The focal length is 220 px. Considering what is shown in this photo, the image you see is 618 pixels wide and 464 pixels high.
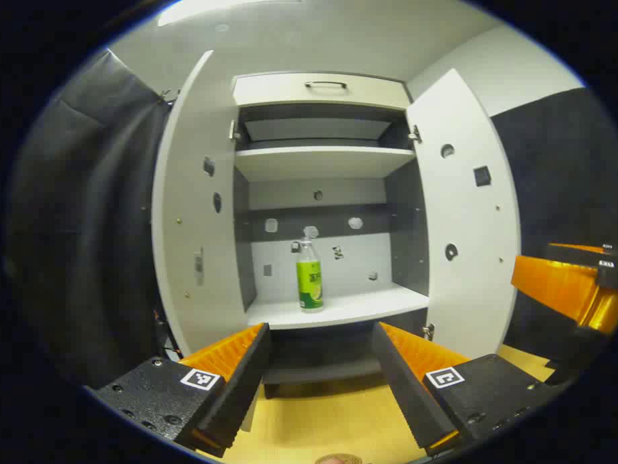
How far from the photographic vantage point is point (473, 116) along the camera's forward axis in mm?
241

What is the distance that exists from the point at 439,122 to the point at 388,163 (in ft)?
0.76

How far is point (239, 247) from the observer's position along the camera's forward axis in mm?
539

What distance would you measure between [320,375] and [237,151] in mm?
678

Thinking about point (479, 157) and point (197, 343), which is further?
point (479, 157)

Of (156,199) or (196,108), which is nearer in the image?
(156,199)

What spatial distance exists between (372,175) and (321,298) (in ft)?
1.61

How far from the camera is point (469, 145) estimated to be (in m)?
0.28

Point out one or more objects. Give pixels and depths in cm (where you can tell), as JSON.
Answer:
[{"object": "open cabinet", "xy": [322, 163], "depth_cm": 56.6}, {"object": "bottle", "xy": [309, 278], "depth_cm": 49.2}, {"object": "wooden table", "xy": [322, 417]}]

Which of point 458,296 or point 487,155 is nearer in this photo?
point 487,155

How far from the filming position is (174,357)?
0.64 m

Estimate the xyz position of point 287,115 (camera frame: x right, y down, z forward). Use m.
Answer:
(-0.067, -0.375, 0.524)

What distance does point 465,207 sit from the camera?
0.32 m

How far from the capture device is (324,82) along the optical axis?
440 millimetres

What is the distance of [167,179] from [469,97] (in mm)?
493

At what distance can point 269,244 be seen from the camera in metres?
0.69

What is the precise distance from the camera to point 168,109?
697 millimetres

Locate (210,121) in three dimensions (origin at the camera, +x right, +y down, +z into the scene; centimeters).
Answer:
(-16.8, -20.9, 28.6)
